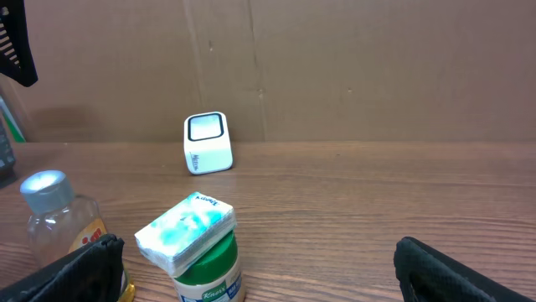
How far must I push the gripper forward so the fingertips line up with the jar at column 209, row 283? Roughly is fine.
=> Approx. 9 centimeters
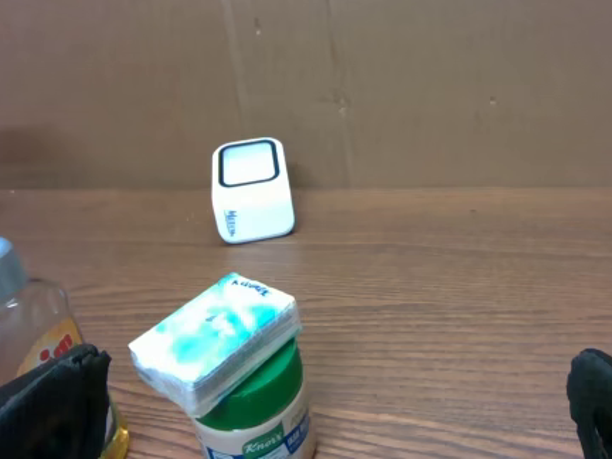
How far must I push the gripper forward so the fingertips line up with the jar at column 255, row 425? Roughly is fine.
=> Approx. 9 centimeters
